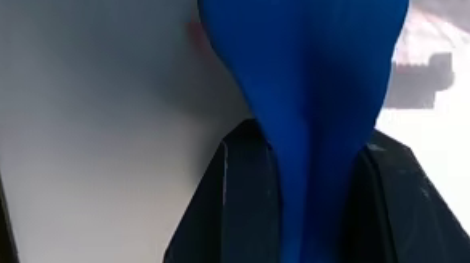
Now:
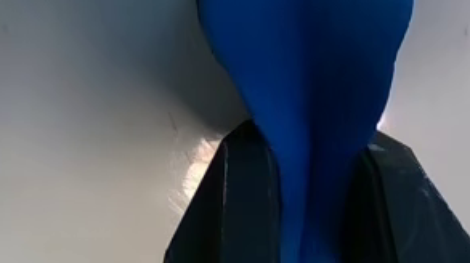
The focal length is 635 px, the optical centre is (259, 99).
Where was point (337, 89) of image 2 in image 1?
moved
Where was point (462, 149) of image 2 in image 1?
out of view
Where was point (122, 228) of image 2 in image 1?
out of view
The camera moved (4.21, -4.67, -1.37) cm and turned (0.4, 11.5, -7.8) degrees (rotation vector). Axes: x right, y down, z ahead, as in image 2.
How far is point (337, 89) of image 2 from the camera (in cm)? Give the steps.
Match in image 1: it moved, so can't triangulate
Estimated depth: about 10.6 cm
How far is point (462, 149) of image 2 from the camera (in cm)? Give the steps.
Match in image 1: out of view, so can't triangulate
Estimated depth: about 15.0 cm
